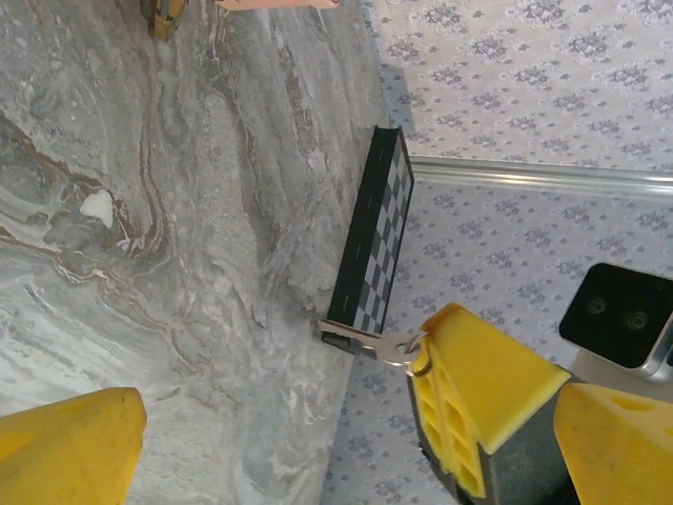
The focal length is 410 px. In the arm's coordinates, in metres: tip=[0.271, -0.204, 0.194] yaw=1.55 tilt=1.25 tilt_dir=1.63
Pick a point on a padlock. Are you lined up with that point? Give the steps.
Padlock: pixel (160, 16)
Going straight down, the gripper lands: left of the image
Offset right in the image: about 0.137 m
Offset up in the image: about 0.107 m
Image right, in the arm's axes = (cos(yaw), sin(yaw)) = (cos(1.55), sin(1.55)) = (0.021, 1.000)
Image up, in the arm's axes = (-sin(yaw), cos(yaw)) = (-1.000, 0.021)
Move = offset right * image right + offset up * image up = 0.137 * (0.021, 1.000) + 0.107 * (-1.000, 0.021) = (-0.104, 0.139) m
New position = tip + move = (0.271, -0.204) + (-0.104, 0.139) = (0.167, -0.065) m
Length of the move = sqrt((-0.104)^2 + 0.139^2) = 0.174 m
Lined up (within 0.02 m)? 0.174 >= 0.02, so no
